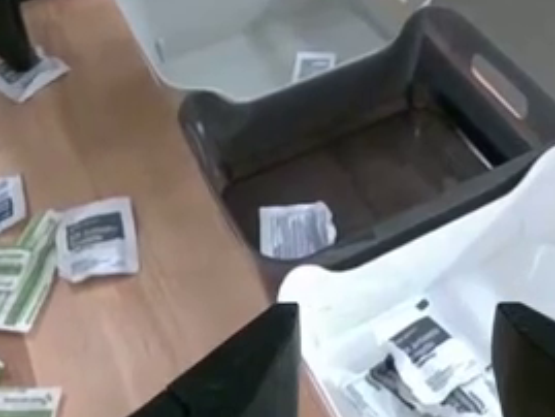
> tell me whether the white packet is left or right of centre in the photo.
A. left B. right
A
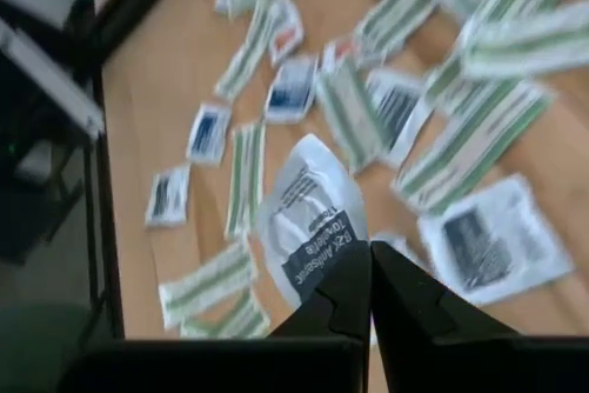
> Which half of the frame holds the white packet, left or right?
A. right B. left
A
